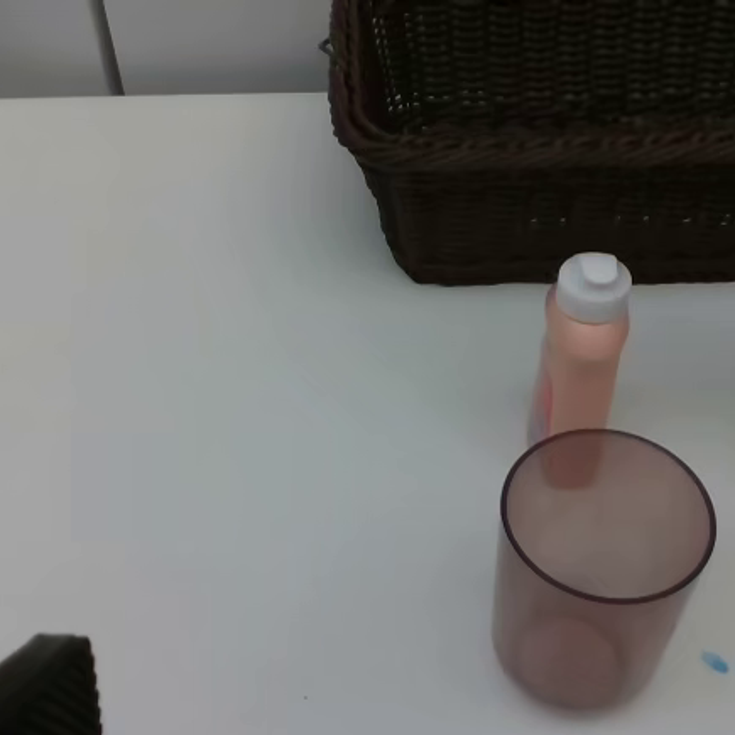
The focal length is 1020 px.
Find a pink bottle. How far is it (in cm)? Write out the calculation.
Location: (588, 296)
Opposite edges: (543, 345), (619, 355)
Size in pixels = √((619 - 543)² + (355 - 345)²) = 77 px
True size ≈ 3.2 cm
Depth = focal length · true size / size in pixels = 1020 · 3.2 / 77 = 42.4 cm
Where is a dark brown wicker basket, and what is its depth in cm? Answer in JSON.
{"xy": [696, 139], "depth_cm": 45.8}
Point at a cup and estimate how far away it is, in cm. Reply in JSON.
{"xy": [607, 519], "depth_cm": 38.8}
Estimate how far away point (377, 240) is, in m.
0.58
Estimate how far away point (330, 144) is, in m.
0.64
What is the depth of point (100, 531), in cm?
45.1
